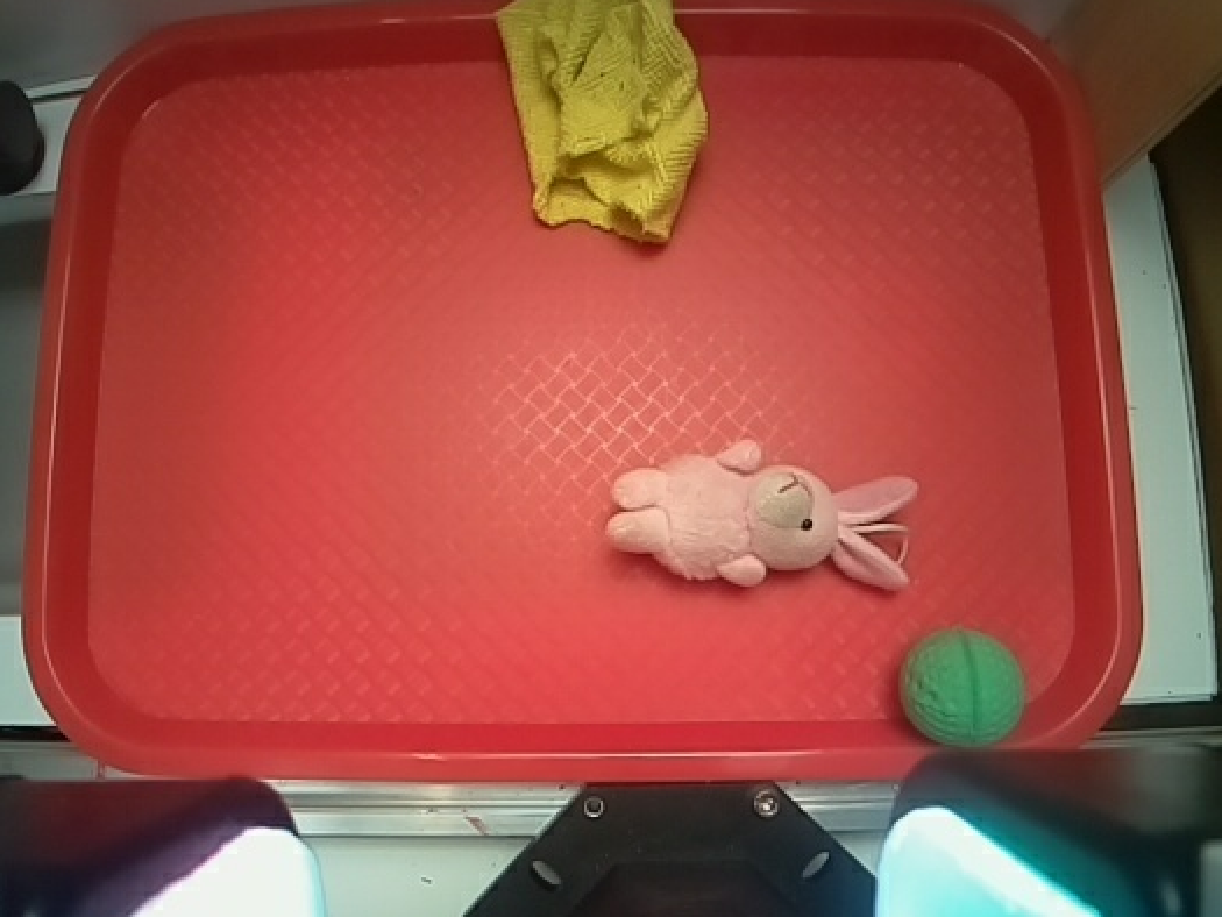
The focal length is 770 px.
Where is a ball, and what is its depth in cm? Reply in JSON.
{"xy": [960, 683], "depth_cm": 25.7}
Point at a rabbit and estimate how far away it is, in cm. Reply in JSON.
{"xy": [748, 520], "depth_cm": 26.0}
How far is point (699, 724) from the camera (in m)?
0.278
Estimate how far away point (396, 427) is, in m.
0.294
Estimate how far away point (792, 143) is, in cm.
30.0
